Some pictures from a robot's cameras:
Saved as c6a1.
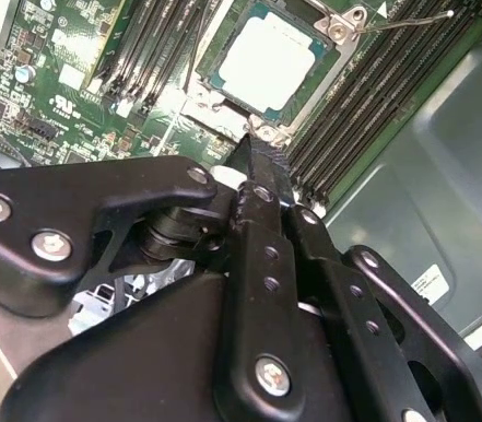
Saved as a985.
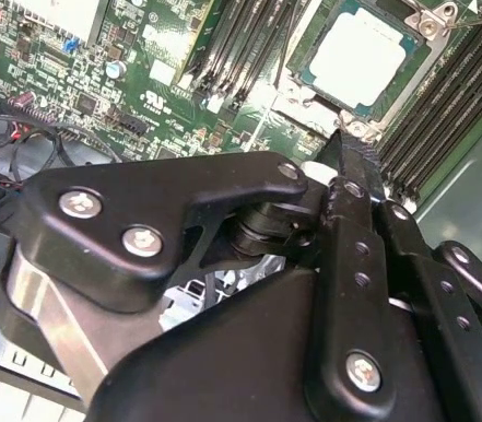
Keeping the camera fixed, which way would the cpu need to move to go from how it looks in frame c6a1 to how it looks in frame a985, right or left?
right

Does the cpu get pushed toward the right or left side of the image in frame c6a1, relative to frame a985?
left

